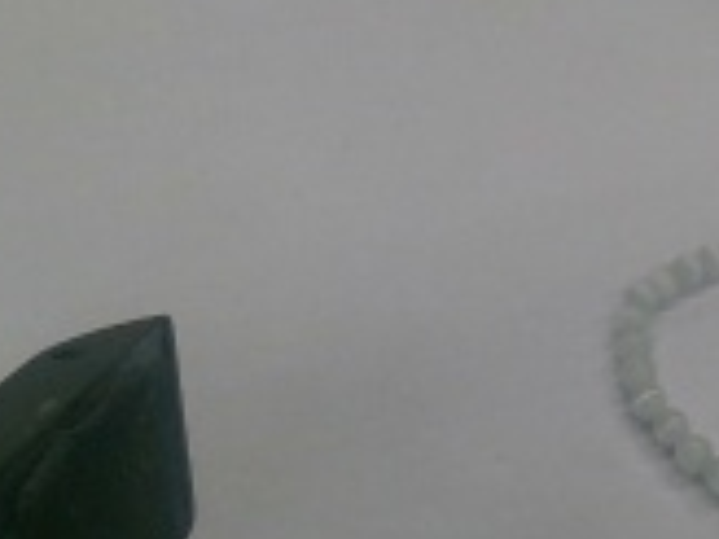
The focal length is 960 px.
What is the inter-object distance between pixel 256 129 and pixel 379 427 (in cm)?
8.2

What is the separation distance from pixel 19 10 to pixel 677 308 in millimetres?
175

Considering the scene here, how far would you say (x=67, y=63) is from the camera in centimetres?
23.2

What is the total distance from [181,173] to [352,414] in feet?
0.234

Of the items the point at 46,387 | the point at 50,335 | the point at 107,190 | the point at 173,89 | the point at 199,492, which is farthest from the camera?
the point at 173,89

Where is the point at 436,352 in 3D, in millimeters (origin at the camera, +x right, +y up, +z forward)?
(14, -14, 163)

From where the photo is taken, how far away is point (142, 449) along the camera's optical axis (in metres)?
0.086

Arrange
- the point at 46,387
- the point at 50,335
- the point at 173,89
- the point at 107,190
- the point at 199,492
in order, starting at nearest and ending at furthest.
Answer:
1. the point at 46,387
2. the point at 199,492
3. the point at 50,335
4. the point at 107,190
5. the point at 173,89

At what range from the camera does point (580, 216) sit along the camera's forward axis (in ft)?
0.598

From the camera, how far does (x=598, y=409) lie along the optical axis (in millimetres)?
151

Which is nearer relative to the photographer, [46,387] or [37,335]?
[46,387]

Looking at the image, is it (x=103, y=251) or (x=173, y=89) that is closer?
(x=103, y=251)

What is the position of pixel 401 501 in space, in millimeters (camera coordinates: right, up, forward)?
(7, -36, 144)

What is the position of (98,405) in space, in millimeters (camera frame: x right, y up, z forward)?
(-21, -11, 81)

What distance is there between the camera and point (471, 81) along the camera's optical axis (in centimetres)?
21.5

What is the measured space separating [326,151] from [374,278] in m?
0.038

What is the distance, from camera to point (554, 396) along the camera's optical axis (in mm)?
154

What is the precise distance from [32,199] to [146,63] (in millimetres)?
47

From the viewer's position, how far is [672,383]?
153 mm

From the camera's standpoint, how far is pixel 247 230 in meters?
0.189

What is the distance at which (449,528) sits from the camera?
139 mm

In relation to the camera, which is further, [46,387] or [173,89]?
[173,89]

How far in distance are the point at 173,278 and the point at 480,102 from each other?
0.251 ft
